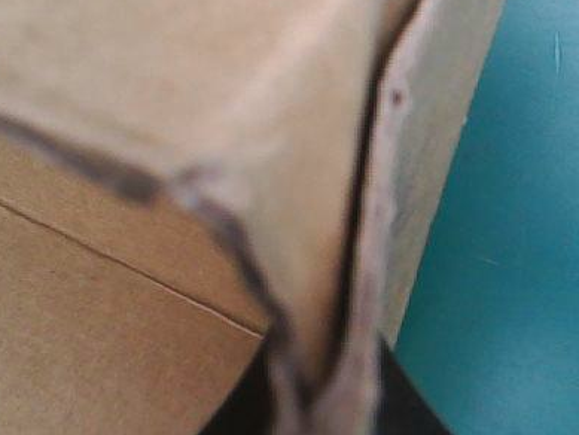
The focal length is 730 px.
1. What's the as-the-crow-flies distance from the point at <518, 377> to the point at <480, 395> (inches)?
0.5 inches.
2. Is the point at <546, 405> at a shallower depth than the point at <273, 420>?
No.
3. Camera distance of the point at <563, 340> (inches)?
8.5 inches.
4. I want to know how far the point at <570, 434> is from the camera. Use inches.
8.5 inches.
